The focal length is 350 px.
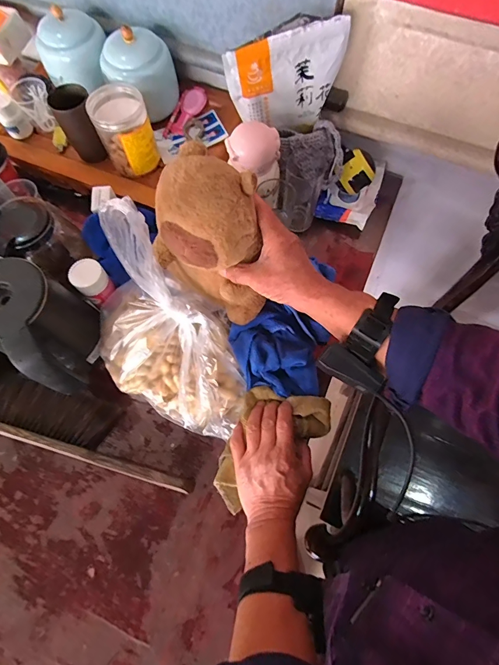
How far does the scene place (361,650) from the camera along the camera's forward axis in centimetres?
27.6

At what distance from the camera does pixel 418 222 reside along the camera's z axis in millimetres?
761

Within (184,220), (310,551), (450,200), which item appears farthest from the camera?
(450,200)

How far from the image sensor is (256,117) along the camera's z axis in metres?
0.534

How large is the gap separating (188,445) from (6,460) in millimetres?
261

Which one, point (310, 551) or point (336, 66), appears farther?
point (310, 551)

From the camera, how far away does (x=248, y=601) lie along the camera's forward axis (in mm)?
355

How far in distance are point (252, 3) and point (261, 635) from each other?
0.781m

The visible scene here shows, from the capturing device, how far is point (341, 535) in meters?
0.605

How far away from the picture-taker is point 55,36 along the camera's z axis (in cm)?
59.3

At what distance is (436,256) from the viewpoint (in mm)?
816

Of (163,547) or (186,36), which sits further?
(186,36)

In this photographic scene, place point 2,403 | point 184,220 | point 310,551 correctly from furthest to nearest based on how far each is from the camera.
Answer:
point 310,551
point 2,403
point 184,220

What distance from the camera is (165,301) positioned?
46.6 cm

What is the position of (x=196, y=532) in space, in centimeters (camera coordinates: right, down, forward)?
(-7.1, 26.7, 47.7)

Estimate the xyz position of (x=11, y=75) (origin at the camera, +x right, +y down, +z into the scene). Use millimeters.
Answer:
(-472, -509, 701)

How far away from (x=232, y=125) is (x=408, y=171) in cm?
34.4

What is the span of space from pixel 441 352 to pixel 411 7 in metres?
0.453

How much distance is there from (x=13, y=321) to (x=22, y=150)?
40.7cm

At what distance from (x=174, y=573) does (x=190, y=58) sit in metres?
0.818

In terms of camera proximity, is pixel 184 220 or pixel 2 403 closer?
pixel 184 220

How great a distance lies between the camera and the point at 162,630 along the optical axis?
1.449 feet

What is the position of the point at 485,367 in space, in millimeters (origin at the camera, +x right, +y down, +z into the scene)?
(223, 33, 332)
